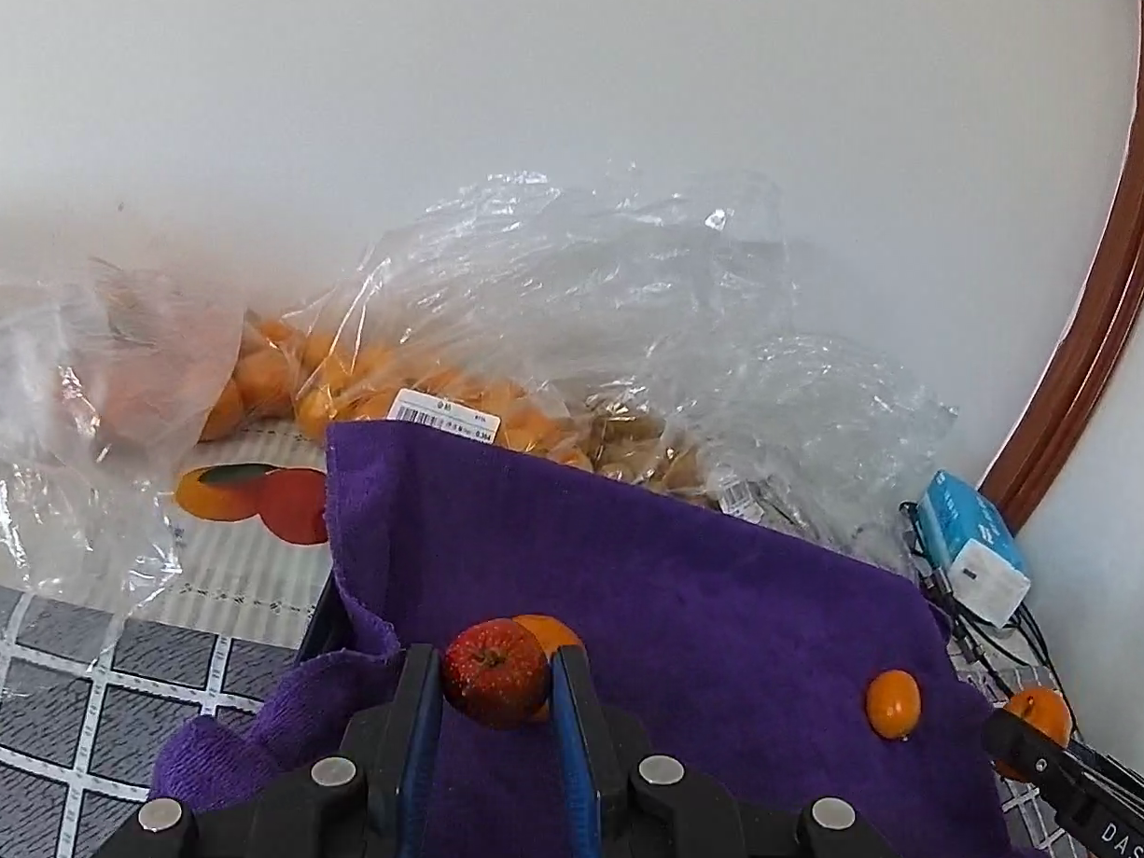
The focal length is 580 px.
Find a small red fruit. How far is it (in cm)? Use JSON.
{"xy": [494, 685], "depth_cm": 10.7}
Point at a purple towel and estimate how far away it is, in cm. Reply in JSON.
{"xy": [671, 577], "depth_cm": 27.9}
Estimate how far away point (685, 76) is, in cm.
26.5
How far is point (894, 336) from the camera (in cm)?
37.9
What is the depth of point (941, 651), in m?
0.251
